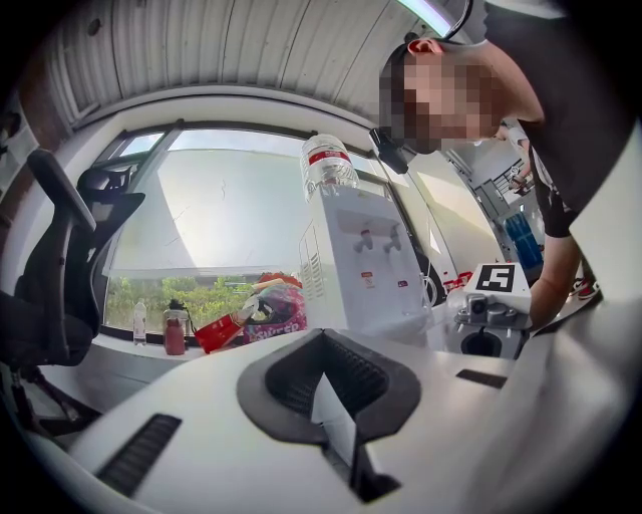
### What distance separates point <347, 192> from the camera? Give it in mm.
In camera coordinates, point <347, 192> has a depth of 422 mm.

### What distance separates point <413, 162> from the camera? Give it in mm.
In camera coordinates, point <413, 162> has a depth of 1376 mm.

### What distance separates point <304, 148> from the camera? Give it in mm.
In camera coordinates, point <304, 148> has a depth of 657 mm.

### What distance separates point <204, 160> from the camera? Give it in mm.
In camera coordinates, point <204, 160> has a depth of 1035 mm.

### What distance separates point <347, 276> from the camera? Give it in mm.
In camera coordinates, point <347, 276> has a depth of 317 mm.

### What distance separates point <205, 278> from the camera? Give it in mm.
In camera coordinates, point <205, 278> has a depth of 747 mm.

